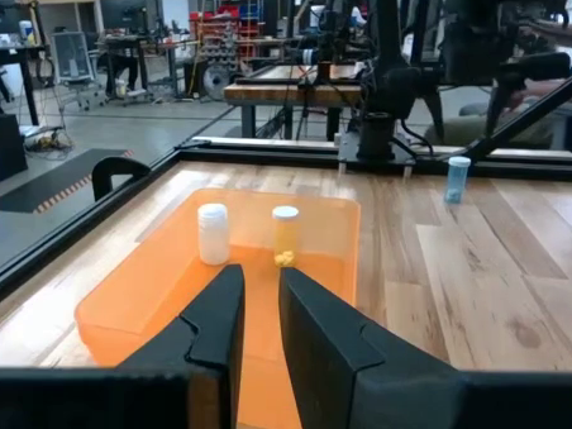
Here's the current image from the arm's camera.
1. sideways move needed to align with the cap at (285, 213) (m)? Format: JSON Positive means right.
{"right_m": 0.048}
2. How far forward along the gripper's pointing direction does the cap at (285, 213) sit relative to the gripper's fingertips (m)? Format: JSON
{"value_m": 0.308}
